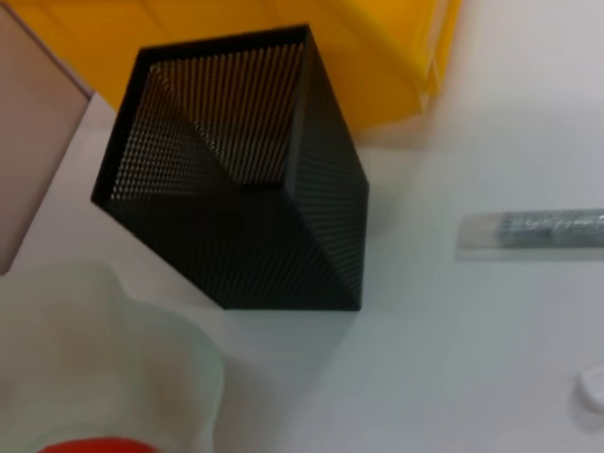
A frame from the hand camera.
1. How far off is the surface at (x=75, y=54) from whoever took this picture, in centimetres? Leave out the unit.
31.5
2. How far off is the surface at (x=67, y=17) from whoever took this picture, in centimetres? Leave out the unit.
28.4
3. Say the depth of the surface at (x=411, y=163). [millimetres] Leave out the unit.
296
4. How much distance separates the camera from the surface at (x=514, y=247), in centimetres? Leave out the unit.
25.7
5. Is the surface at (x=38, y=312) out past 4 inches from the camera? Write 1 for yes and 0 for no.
1
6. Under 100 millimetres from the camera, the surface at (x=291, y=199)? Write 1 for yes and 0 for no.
0
